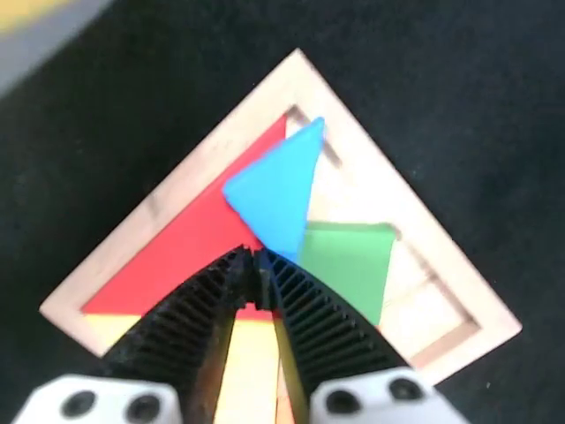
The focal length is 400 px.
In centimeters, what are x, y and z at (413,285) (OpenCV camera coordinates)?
(4.9, 2.9, 14.6)

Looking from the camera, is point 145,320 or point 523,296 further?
point 523,296

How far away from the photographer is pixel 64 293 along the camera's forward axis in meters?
0.140

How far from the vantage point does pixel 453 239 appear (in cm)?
14.1

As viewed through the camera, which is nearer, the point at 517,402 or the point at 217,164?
the point at 217,164

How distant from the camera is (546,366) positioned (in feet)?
0.533

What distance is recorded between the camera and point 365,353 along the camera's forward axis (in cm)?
8.8

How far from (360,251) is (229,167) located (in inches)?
2.01

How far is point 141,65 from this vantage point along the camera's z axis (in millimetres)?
117

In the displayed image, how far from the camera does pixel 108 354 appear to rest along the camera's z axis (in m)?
0.085

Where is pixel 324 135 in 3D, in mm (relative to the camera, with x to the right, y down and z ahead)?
(14, -22, 123)

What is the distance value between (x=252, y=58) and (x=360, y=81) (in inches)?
1.29

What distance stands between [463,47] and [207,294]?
102mm

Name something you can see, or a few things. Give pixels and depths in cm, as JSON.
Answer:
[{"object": "wooden tray", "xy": [191, 182], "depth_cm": 12.6}, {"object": "blue triangle", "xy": [274, 190], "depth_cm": 12.0}]

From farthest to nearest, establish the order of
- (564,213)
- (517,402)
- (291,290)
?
(517,402), (564,213), (291,290)

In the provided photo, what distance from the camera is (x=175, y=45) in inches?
4.56

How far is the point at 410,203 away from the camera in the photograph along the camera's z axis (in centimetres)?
13.1

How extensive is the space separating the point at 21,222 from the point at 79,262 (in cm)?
2.2
